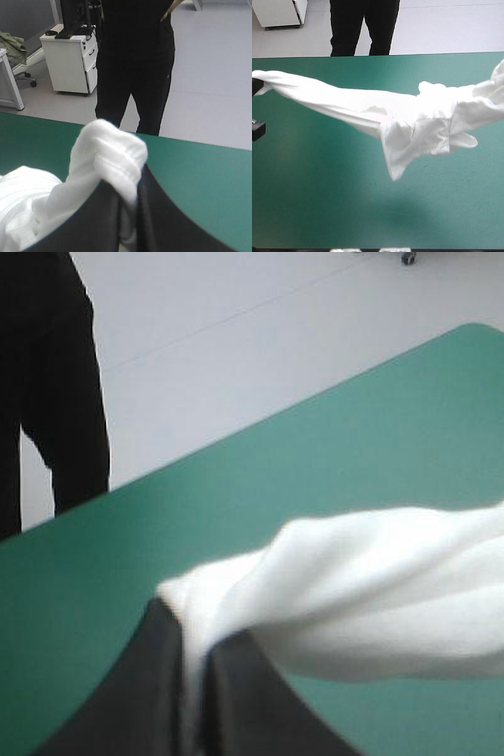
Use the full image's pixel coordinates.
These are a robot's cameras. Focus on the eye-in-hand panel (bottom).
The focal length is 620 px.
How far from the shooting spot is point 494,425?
0.820m

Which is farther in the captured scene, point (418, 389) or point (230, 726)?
point (418, 389)

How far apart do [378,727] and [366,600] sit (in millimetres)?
480

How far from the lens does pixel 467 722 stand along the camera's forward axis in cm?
56.1

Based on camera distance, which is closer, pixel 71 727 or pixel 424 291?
pixel 71 727

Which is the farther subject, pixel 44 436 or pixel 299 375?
pixel 299 375

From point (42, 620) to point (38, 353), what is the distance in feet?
2.009

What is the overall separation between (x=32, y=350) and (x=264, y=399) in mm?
1247

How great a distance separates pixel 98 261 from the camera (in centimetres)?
332.5

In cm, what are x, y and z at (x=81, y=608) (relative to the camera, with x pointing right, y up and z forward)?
(-19.1, -11.8, 69.3)

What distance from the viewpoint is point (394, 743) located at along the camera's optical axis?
21.84 inches

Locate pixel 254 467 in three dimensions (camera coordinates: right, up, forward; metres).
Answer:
(0.003, 0.048, 0.824)

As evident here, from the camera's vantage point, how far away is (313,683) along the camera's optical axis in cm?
60.1

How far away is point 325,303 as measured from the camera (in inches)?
106.38

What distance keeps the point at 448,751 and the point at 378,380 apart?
0.530 metres

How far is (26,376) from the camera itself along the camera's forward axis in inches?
43.70

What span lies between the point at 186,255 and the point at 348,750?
11.327 feet

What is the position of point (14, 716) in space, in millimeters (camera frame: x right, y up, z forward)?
(-233, -209, 608)

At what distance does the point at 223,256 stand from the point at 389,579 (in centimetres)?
330.4

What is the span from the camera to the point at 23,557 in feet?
2.492

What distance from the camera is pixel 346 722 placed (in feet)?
1.877

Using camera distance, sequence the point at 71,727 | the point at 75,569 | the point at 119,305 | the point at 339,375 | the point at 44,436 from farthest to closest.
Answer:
the point at 119,305, the point at 339,375, the point at 44,436, the point at 75,569, the point at 71,727

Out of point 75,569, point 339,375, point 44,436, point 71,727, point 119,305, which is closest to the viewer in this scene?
point 71,727
